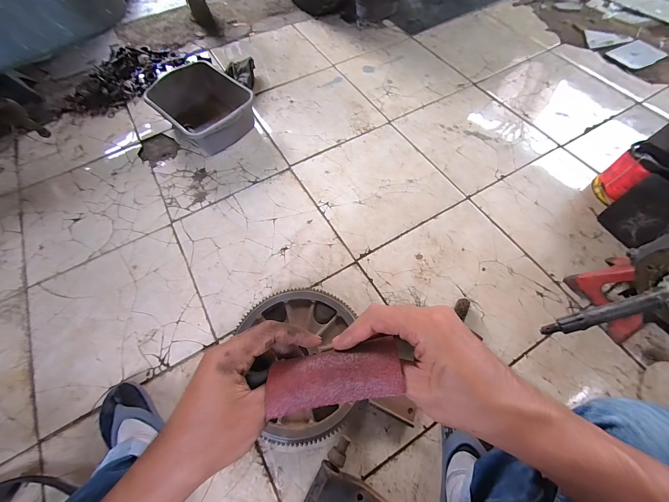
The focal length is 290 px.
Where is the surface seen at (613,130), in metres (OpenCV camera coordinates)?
(0.935, -0.404, 0.962)

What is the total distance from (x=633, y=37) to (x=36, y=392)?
7.584ft

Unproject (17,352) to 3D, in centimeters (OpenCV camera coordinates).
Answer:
(-76.9, 24.7, 69.6)

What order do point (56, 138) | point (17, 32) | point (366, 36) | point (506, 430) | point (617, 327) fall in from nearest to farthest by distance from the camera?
point (506, 430) < point (17, 32) < point (617, 327) < point (56, 138) < point (366, 36)

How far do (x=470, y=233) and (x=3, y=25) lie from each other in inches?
37.22

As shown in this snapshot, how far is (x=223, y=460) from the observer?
0.189 meters

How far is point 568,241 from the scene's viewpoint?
80.0 centimetres

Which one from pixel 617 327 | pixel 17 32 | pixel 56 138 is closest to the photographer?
pixel 17 32

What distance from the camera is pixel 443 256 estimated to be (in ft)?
2.575

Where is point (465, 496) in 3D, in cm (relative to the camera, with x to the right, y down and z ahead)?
(19.4, 36.3, 42.4)

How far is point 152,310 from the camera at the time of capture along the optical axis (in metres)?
0.750

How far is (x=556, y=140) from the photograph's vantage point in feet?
3.188

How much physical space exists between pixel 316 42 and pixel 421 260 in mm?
1105

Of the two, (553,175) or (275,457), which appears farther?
(553,175)

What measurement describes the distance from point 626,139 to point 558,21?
0.732 m

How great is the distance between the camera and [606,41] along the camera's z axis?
119.1cm

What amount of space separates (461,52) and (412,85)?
0.315 metres

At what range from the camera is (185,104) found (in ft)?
3.448

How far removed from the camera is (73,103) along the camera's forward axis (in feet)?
3.631

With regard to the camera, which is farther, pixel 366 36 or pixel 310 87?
pixel 366 36

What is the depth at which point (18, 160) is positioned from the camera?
1.003 meters

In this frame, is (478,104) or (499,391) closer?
(499,391)

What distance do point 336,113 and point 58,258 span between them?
978 mm
